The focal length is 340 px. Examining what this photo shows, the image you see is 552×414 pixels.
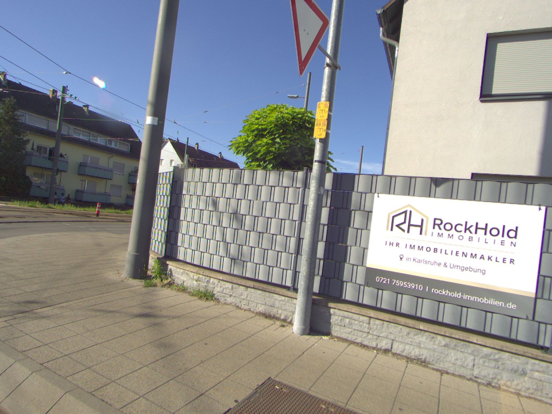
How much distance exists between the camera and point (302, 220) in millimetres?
4224

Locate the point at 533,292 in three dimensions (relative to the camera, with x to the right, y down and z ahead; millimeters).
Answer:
(2344, 749, 3185)

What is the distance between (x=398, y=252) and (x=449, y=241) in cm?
49

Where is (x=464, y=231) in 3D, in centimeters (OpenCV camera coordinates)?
(187, 24, 345)

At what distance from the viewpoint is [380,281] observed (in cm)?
372

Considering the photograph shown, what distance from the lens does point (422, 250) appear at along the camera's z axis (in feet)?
11.8

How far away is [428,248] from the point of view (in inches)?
141

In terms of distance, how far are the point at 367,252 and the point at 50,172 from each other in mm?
39696

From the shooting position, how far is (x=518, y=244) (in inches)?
128

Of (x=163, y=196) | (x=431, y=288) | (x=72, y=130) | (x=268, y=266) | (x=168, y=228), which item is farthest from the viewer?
(x=72, y=130)

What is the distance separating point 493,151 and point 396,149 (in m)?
1.93

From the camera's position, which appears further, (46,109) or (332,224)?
(46,109)

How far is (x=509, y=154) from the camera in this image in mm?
7341

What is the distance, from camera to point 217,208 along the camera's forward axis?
193 inches

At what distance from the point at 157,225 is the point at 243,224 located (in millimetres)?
2310

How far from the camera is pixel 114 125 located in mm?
46780

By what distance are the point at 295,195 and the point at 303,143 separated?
2.13 meters

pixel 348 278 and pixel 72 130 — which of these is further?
pixel 72 130

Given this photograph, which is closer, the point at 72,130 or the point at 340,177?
the point at 340,177

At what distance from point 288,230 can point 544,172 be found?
5992 mm

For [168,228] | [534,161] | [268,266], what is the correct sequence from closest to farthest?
[268,266] < [168,228] < [534,161]

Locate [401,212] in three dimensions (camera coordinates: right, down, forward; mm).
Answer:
(1354, 53, 3748)

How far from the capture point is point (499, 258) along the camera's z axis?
10.9 ft
